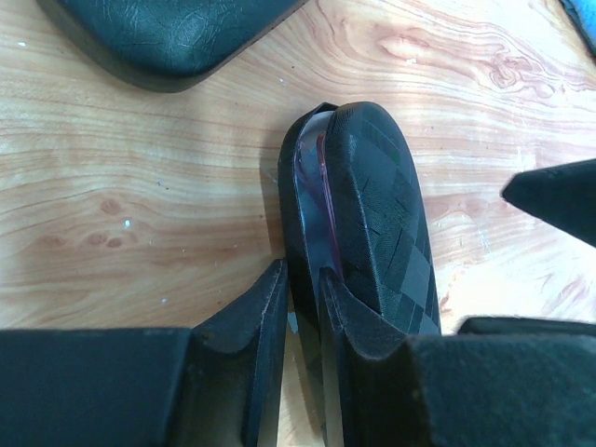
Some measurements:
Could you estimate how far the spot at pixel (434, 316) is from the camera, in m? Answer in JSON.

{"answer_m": 0.153}

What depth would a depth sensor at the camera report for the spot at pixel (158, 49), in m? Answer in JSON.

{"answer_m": 0.094}

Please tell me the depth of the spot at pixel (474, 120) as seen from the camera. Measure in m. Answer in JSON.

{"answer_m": 0.254}

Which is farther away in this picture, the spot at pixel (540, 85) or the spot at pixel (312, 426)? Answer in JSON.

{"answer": "spot at pixel (540, 85)"}

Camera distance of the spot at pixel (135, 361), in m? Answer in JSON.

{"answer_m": 0.033}

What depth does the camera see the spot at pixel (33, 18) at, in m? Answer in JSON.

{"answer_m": 0.102}

